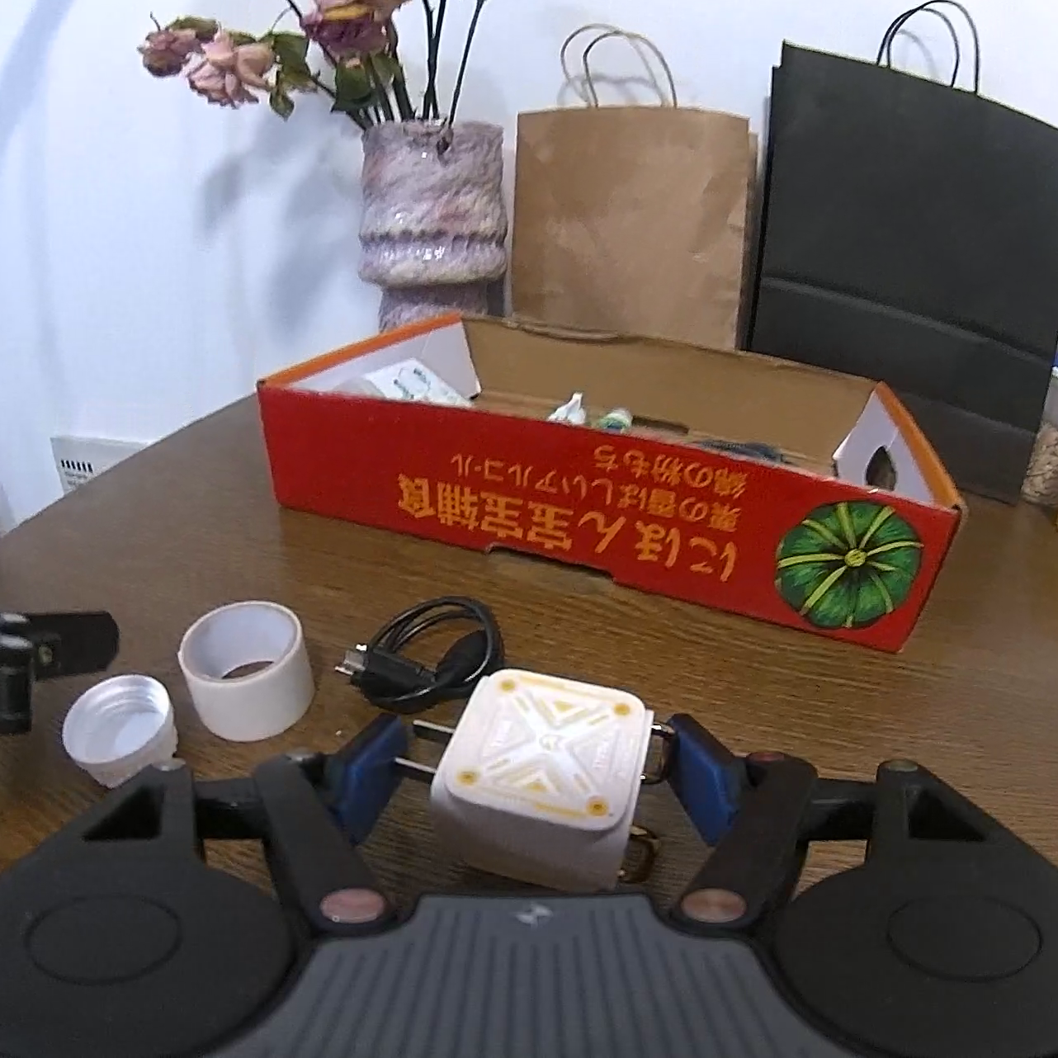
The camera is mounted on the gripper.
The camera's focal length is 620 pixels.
> Camera-wise, the white plug adapter or the purple vase, which is closer?
the white plug adapter
> I'd like to know which is nearer the camera: the white bottle cap or the brown paper bag @ <630, 225>.
the white bottle cap
> What's the distance between the black paper bag @ <911, 233> and the purple vase @ <432, 217>? Report lengths in centimetres.
38 cm
> Which is nearer to the camera, would you say: the red cardboard box or the black paper bag @ <911, 233>?
the red cardboard box
> How far is the brown paper bag @ <630, 225> from the white bottle cap @ <119, 729>? Report lengths in centimetres.
49 cm
